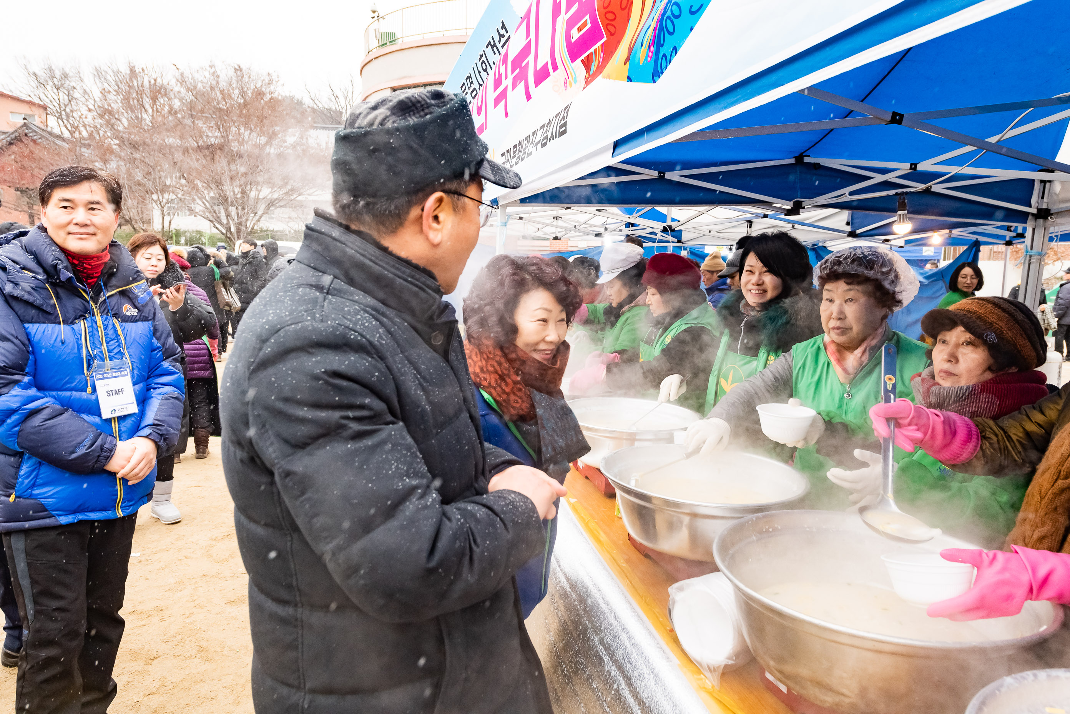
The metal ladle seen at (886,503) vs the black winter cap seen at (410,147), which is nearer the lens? The closer one is the black winter cap.
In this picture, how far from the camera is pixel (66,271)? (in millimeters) Looks like 1673mm.
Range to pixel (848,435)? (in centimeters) The depth is 169.8cm.
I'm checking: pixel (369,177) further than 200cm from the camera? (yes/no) No
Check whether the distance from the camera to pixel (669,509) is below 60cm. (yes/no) No
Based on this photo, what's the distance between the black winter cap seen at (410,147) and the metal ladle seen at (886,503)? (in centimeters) approx 110.0cm
